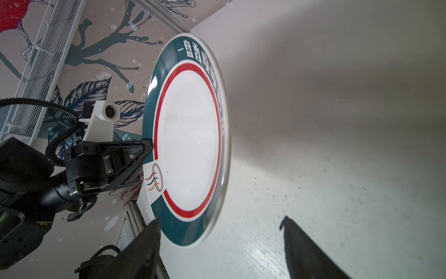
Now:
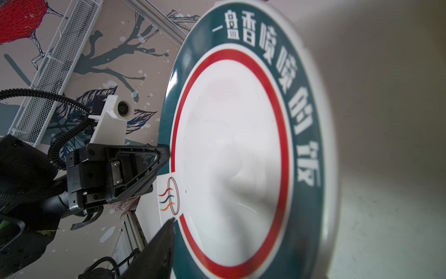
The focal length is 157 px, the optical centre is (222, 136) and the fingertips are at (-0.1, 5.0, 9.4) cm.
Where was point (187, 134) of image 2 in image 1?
[166, 128]
